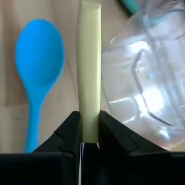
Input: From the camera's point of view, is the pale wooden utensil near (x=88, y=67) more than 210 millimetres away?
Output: No
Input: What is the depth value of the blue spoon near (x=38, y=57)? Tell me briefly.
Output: Its depth is about 191 millimetres.
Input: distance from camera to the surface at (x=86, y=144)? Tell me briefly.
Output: That's 94 millimetres.
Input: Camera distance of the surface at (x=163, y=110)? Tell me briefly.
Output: Roughly 299 millimetres.
